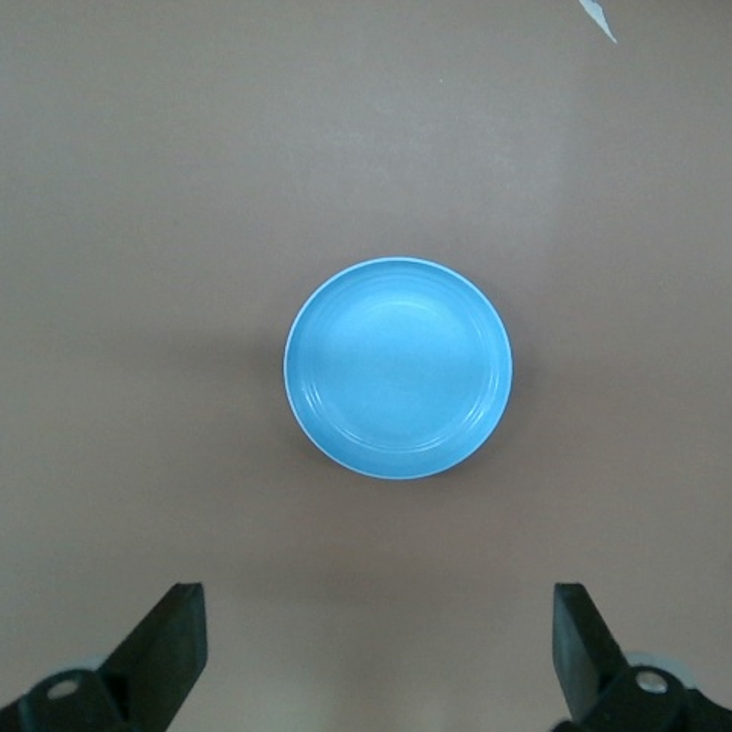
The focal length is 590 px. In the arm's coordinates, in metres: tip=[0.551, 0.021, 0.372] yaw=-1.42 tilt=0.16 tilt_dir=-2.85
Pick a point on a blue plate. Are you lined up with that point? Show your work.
Blue plate: pixel (400, 369)
Where the gripper would land: (395, 338)
Offset right in the picture ≈ 0.003 m
Offset up in the picture ≈ -0.028 m
Picture right, in the arm's axes = (cos(yaw), sin(yaw)) = (cos(-1.42), sin(-1.42)) = (0.150, -0.989)
Picture up, in the arm's axes = (-sin(yaw), cos(yaw)) = (0.989, 0.150)
Move = offset right × picture right + offset up × picture up = 0.003 × (0.150, -0.989) + (-0.028) × (0.989, 0.150) = (-0.027, -0.007) m
Goal = tip + move = (0.551, 0.021) + (-0.027, -0.007) = (0.524, 0.014) m
Length of the move = √((-0.027)² + (-0.007)²) = 0.028 m
Lined up (within 0.02 m)? 0.028 ≥ 0.02, so no
